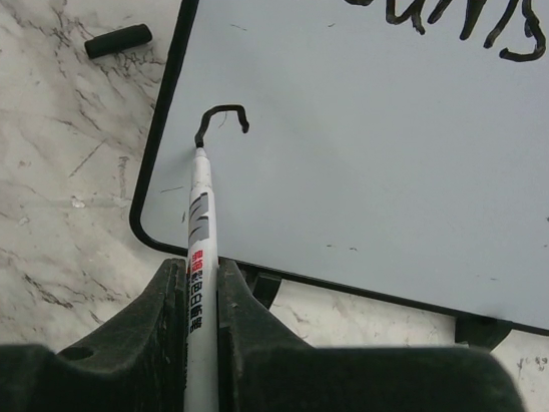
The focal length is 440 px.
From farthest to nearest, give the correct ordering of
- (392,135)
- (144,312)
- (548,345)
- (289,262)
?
(548,345)
(289,262)
(392,135)
(144,312)

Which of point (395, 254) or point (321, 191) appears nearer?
point (321, 191)

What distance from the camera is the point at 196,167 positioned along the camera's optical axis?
179 millimetres

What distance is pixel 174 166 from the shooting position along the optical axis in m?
0.20

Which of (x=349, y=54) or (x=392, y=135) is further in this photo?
(x=392, y=135)

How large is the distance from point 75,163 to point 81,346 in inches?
7.65

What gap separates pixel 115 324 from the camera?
0.280ft

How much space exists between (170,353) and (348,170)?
0.14 metres

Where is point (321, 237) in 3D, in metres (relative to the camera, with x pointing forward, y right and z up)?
(0.237, 0.024, -0.017)

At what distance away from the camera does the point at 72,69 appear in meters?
0.26

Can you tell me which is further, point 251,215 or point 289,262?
point 289,262

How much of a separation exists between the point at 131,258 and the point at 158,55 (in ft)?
0.44

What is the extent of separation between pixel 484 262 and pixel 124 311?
0.732ft

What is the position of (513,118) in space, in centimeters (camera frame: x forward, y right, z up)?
(20.3, 10.3, 3.8)

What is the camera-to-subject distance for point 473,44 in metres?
0.18

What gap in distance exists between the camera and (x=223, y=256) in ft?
0.79

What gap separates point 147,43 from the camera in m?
0.28

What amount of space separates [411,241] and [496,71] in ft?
0.31

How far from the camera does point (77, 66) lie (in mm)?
257

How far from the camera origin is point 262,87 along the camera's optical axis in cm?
18.2

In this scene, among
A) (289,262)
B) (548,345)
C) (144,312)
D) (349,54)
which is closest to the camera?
(144,312)

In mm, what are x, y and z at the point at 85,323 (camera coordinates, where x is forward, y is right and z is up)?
(222, -102, -63)

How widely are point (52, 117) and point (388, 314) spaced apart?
0.25m
